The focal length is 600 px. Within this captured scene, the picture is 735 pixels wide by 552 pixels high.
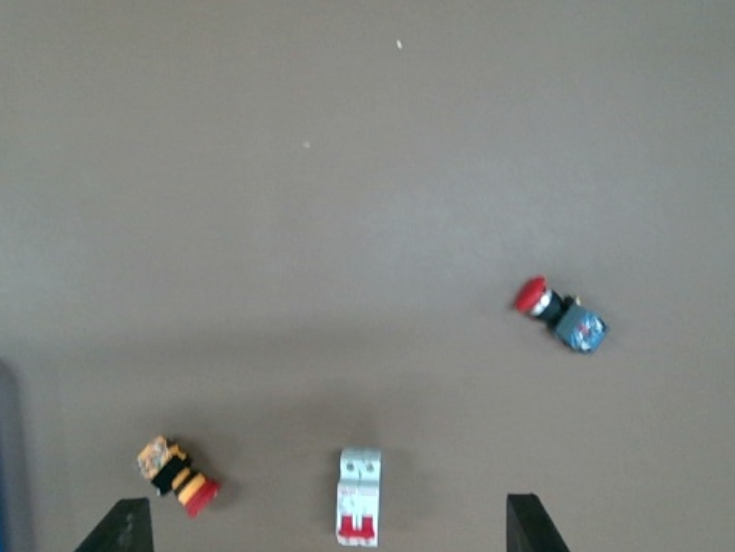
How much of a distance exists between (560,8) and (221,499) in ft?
1.85

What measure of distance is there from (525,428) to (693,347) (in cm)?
17.3

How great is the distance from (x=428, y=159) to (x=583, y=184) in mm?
147

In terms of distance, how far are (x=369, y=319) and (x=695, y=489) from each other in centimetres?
34.6

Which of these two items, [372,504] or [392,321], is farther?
[392,321]

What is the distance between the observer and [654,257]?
55.8 cm

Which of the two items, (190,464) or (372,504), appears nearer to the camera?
(372,504)

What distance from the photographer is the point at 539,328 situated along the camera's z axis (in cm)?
56.3

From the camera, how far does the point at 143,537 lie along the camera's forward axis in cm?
14.4

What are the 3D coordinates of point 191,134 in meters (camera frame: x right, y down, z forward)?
(-0.168, -0.135, 0.576)

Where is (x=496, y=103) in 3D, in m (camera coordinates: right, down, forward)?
(0.120, -0.161, 0.564)

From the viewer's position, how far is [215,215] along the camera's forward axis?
576mm

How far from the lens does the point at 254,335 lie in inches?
22.62

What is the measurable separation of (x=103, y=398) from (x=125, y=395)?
22 mm

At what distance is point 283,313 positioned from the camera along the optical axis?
22.57 inches

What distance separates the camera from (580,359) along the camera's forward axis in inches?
22.10

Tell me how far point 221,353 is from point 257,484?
0.13m

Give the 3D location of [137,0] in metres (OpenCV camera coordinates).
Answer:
(-0.220, -0.264, 0.577)

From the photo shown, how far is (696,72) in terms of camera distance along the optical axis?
555mm

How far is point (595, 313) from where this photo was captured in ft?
1.84
